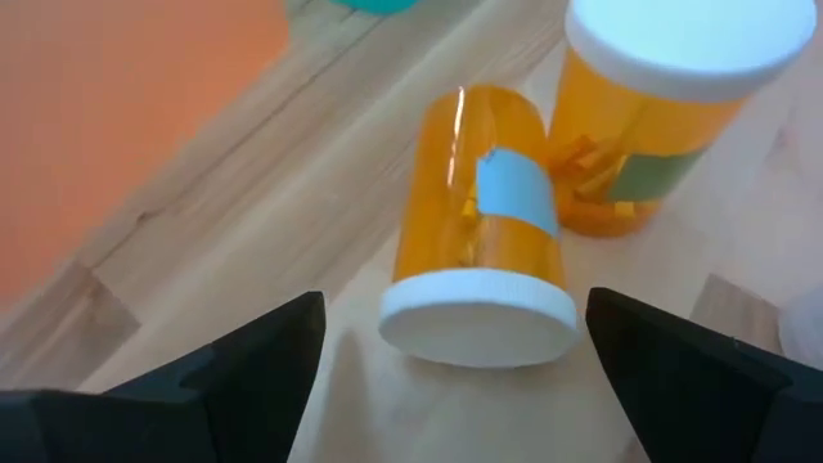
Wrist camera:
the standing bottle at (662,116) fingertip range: 6.5 cm
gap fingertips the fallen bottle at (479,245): 2.7 cm
